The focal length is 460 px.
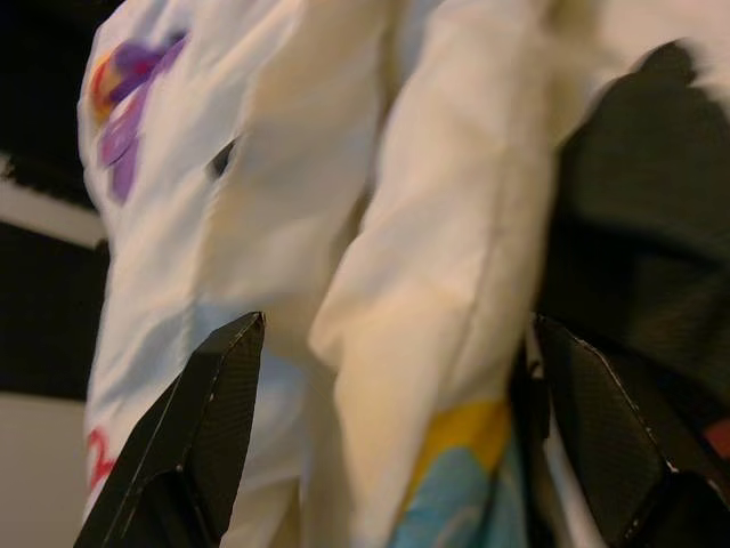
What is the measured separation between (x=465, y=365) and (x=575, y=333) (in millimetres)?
22

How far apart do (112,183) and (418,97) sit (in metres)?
0.214

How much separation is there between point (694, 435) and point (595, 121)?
7.5 centimetres

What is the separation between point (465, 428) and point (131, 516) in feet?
0.182

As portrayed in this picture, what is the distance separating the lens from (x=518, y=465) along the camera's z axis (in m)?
0.091

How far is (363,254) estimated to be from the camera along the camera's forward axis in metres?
0.103

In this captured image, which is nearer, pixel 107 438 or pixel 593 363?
pixel 593 363

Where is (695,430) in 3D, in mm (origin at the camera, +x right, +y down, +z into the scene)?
(51, 25, 71)

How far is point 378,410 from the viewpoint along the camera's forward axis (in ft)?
0.279

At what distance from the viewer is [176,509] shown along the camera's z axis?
0.070m

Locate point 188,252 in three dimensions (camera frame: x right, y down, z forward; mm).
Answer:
(-46, -5, 121)

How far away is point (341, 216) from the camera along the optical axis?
0.125 metres

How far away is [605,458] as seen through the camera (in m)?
0.079

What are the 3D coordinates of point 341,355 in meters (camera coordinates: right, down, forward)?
(-0.005, 0.018, 0.100)

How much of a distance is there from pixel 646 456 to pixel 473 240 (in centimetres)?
4.7

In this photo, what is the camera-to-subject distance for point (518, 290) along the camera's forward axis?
0.096 meters

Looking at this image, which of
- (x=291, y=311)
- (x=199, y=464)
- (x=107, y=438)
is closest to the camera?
(x=199, y=464)

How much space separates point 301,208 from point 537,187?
0.059 metres

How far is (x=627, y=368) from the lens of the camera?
3.19 inches

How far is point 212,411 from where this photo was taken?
7.8cm

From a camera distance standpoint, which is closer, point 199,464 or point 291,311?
point 199,464

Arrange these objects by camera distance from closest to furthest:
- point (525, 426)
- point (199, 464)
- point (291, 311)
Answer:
point (199, 464)
point (525, 426)
point (291, 311)

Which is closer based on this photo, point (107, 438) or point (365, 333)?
point (365, 333)
